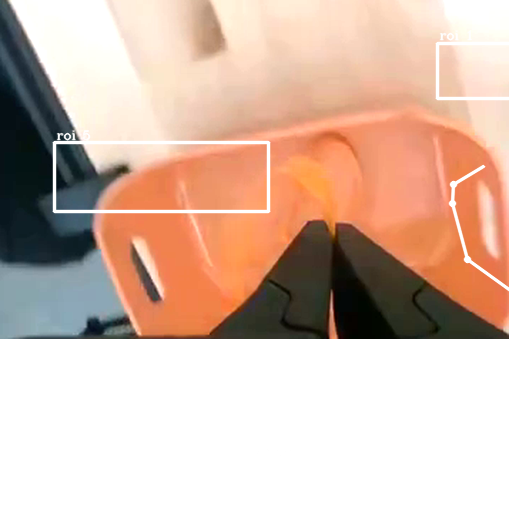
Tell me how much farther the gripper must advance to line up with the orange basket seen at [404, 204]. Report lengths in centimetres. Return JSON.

{"answer_cm": 10.4}

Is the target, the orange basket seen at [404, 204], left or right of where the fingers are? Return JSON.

{"answer": "right"}

